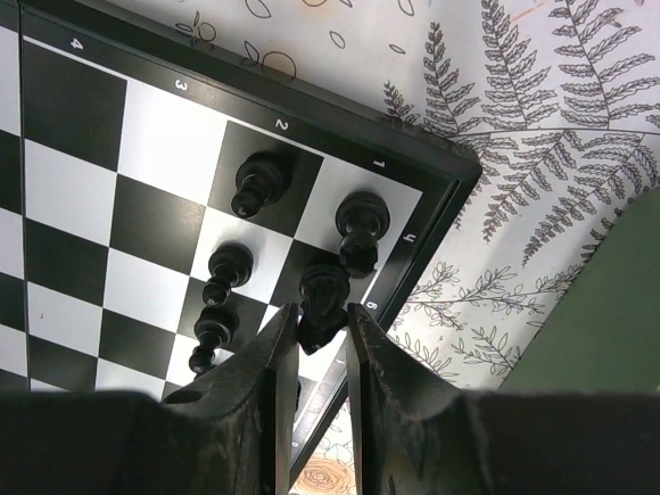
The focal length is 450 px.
How far is the board at 72,151 from where the picture was taken?
A) 55 cm
B) 35 cm
C) 15 cm
D) 23 cm
Answer: C
Can you tell me which is farther away, the surface at 511,277 or the surface at 252,410?
A) the surface at 511,277
B) the surface at 252,410
Answer: A
If I'm looking through this camera, how far away is the surface at 194,234?
A) 16 cm
B) 8 cm
C) 32 cm
D) 66 cm
Answer: A
Need depth of the surface at 373,414 from the camera.
A) 31 cm
B) 5 cm
C) 9 cm
D) 17 cm
Answer: C
Is the surface at 236,430 less than 10 cm from the camera?
A) Yes
B) No
Answer: A
